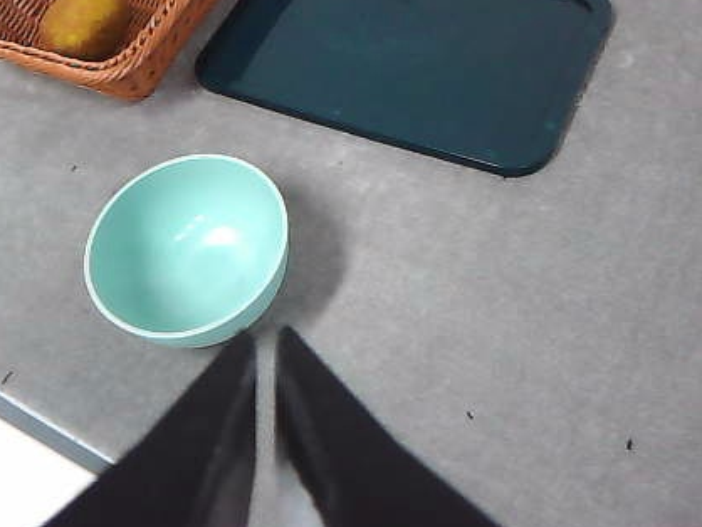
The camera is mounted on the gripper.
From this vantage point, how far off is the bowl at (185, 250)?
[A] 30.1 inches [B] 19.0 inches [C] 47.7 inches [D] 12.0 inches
B
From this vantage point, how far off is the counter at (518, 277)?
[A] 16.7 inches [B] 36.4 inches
A
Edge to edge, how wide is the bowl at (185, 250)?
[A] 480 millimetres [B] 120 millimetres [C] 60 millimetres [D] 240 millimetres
B
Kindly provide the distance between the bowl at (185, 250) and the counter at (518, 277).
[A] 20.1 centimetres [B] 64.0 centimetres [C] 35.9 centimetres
A
